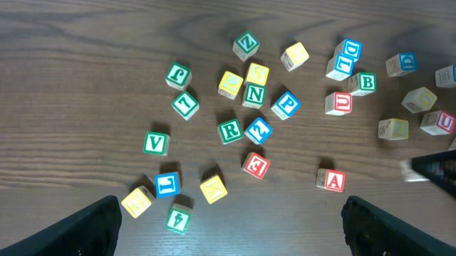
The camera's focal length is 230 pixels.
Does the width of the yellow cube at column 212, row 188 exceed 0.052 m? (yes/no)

no

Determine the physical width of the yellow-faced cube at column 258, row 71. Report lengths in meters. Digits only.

0.031

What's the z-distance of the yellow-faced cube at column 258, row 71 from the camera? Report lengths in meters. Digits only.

0.359

